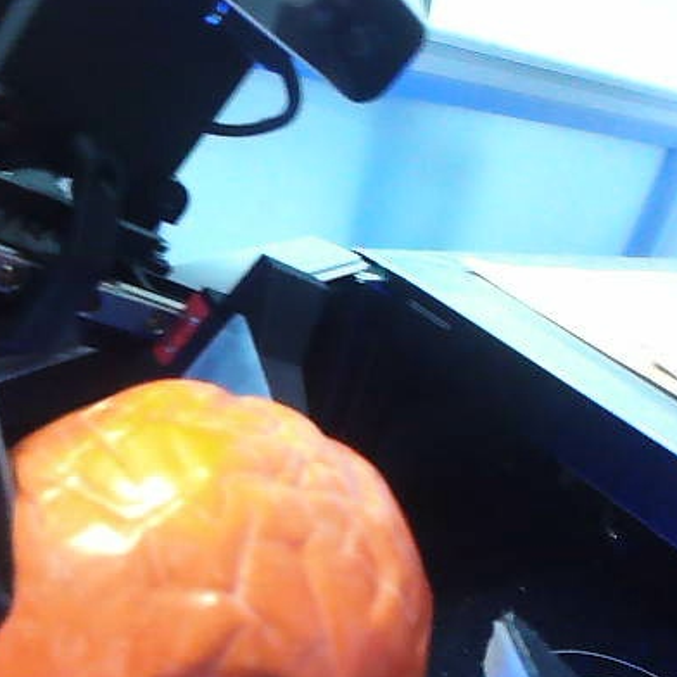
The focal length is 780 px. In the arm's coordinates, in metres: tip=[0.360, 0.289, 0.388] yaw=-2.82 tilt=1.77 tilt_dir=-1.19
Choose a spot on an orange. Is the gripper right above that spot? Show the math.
Orange: at (168, 567)
Where the gripper would land: (190, 627)
Error right in the picture ~ -0.004 m
Error up in the picture ~ -0.003 m
Picture right, in the arm's axes = (cos(yaw), sin(yaw)) = (cos(-2.82), sin(-2.82)) = (-0.949, -0.316)
Picture up, in the arm's axes = (-sin(yaw), cos(yaw)) = (0.316, -0.949)
Move = error right * picture right + error up * picture up = -0.004 * (-0.949, -0.316) + (-0.003) * (0.316, -0.949) = (0.003, 0.004) m
Target = tip + move = (0.360, 0.289) + (0.003, 0.004) = (0.363, 0.293) m
Distance to move = sqrt(0.003**2 + 0.004**2) = 0.005 m
Lined up (within 0.02 m)? 0.005 < 0.02, so yes
